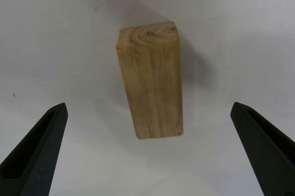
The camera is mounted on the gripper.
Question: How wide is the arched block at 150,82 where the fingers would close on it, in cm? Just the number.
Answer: 2.9

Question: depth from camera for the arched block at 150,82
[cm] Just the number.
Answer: 10.9

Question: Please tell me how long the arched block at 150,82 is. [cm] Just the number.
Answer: 6.4

